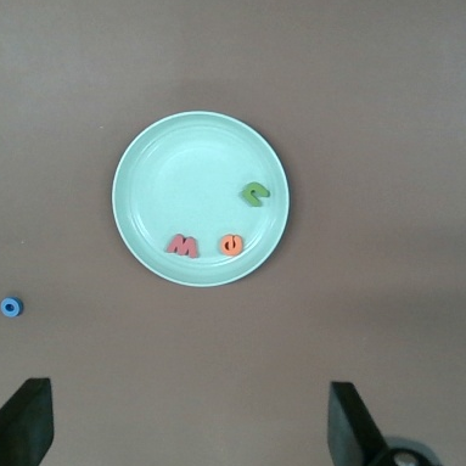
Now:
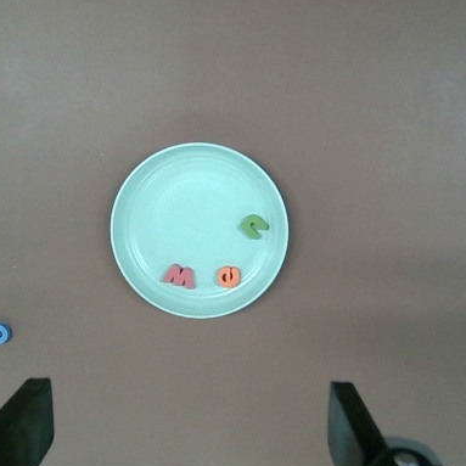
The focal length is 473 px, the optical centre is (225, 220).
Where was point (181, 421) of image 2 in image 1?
[191, 388]
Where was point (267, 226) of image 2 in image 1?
[267, 194]
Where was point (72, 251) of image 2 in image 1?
[77, 224]
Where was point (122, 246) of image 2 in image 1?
[125, 218]
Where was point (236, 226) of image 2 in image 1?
[237, 194]
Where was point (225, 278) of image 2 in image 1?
[228, 246]
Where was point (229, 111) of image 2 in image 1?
[226, 78]
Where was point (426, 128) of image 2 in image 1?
[427, 87]
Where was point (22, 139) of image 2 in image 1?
[22, 115]
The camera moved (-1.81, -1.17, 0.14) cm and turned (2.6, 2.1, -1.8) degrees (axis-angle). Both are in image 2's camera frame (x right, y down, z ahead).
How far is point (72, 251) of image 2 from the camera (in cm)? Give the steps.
Same point in image 1: (77, 224)
Lens distortion: small
Corrected for the turn = (77, 224) rotated by (-2.6, -2.1, 1.8) degrees = (57, 241)
Parallax in x = 57 - 72 = -15 px
Pixels from centre = 57 - 225 = -168 px
Depth = (focal length * move right - pixels from centre * move ahead) / parallax = (473 * (-1.81) - (-168) * 0.14) / (-15) = (-856.13 - (-23.52)) / (-15) = -832.61 / (-15) = 55.5 cm
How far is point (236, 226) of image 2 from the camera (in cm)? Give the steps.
Same point in image 1: (237, 194)
Lens distortion: small
Corrected for the turn = (237, 194) rotated by (-2.6, -2.1, 1.8) degrees = (220, 216)
Parallax in x = 220 - 236 = -16 px
Pixels from centre = 220 - 225 = -5 px
Depth = (focal length * move right - pixels from centre * move ahead) / parallax = (473 * (-1.81) - (-5) * 0.14) / (-16) = (-856.13 - (-0.7)) / (-16) = -855.43 / (-16) = 53.5 cm
